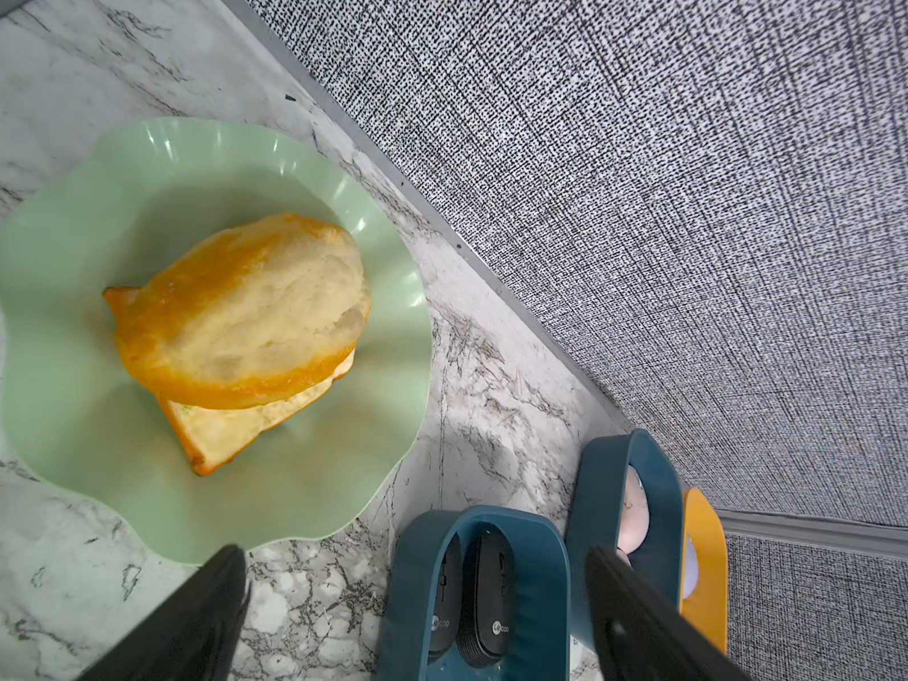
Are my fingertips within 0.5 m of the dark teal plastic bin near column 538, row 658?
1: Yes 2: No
1
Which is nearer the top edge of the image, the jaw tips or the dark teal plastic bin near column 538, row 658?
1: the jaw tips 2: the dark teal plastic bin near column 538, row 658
1
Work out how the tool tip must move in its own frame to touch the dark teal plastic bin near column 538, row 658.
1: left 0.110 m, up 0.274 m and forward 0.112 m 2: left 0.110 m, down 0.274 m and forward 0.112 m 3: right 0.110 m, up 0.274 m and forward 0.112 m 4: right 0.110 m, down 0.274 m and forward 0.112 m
4
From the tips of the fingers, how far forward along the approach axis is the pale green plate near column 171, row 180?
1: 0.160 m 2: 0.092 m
1
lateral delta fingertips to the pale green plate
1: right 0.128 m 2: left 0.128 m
2
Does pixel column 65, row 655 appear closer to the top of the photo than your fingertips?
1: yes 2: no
2
